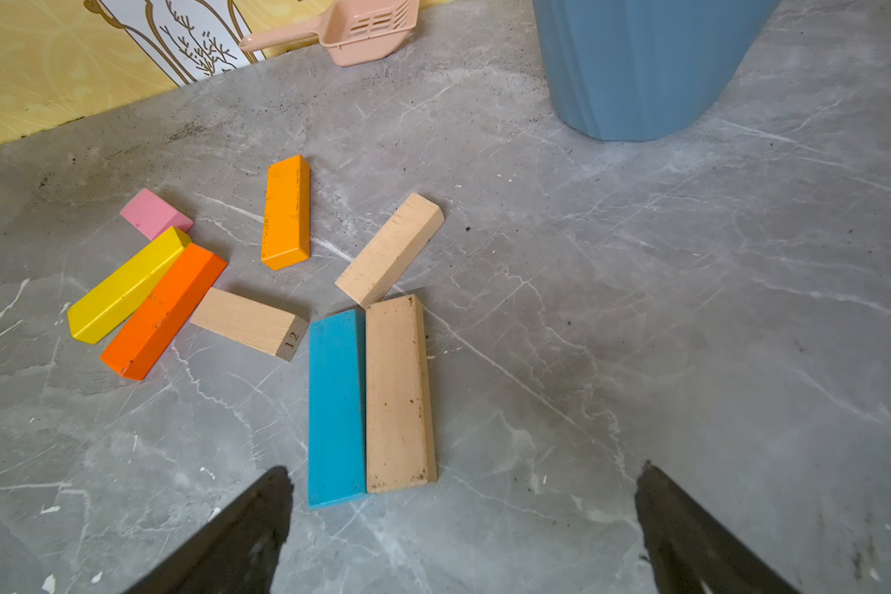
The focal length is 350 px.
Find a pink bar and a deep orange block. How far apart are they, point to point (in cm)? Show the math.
Pink bar: pixel (152, 215), depth ≈ 29.4 cm
Deep orange block: pixel (145, 336), depth ≈ 23.0 cm
Difference in the image plane ≈ 9.9 cm
Depth difference = 29.4 − 23.0 = 6.4 cm
Distance = √(difference in the image plane² + depth difference²) = √(9.9² + 6.4²) = 11.8 cm
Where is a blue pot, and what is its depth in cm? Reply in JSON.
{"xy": [646, 34], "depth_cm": 16.1}
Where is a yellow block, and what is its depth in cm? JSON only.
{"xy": [100, 312], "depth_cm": 25.0}
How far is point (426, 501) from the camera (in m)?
0.169
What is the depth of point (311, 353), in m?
0.200
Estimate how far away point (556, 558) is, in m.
0.149
